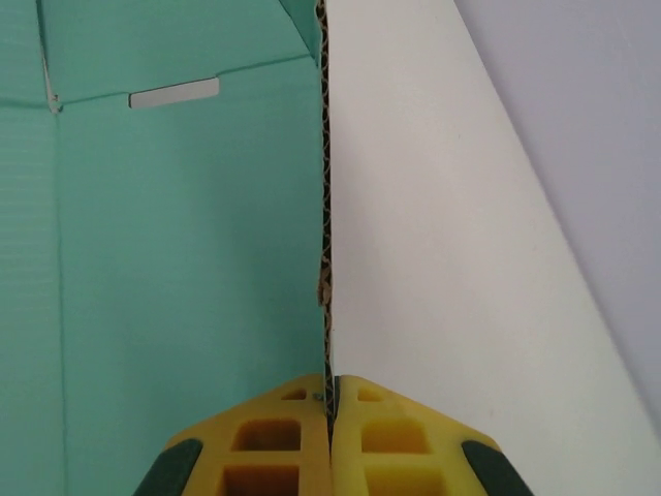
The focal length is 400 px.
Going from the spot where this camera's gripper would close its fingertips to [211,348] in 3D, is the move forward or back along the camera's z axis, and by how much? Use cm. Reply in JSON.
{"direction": "forward", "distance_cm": 2.2}

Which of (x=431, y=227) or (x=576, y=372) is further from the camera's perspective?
(x=576, y=372)

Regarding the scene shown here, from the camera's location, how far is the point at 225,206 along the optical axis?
0.404 ft

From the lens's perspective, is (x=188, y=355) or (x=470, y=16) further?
(x=470, y=16)

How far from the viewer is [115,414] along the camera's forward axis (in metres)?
0.113

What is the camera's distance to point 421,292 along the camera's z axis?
29.4 cm

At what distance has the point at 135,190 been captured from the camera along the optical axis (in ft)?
0.407

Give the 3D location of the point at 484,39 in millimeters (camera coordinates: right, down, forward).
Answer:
(167, -228, 440)

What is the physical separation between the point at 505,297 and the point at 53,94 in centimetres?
34.0

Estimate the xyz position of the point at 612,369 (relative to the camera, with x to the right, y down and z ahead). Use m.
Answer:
(0.300, 0.131, 0.428)

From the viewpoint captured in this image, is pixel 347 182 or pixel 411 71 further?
pixel 411 71

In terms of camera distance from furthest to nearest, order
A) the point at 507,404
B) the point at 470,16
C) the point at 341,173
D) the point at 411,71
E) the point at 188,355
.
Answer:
the point at 470,16
the point at 411,71
the point at 507,404
the point at 341,173
the point at 188,355

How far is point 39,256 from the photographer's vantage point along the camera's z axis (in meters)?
0.119

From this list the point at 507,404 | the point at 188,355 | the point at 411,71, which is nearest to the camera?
the point at 188,355

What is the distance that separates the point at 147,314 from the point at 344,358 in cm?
14.8

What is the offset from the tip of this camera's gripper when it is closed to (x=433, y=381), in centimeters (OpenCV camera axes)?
(6.8, 5.7, 18.5)

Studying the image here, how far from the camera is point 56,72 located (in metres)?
0.132

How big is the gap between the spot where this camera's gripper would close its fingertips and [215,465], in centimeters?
4.0

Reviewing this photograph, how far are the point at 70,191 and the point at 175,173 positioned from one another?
3.4 centimetres

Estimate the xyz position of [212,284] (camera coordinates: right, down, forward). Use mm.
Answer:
(-35, 11, 118)

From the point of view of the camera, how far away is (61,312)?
0.118 meters

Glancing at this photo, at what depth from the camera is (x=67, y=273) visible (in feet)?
0.397

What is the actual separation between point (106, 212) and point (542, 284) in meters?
0.385

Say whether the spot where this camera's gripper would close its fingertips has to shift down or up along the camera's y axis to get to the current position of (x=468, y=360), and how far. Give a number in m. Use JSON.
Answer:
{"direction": "down", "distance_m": 0.050}

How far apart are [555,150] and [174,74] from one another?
1.387ft

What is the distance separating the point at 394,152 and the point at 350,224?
0.081 m

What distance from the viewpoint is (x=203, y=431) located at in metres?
0.067
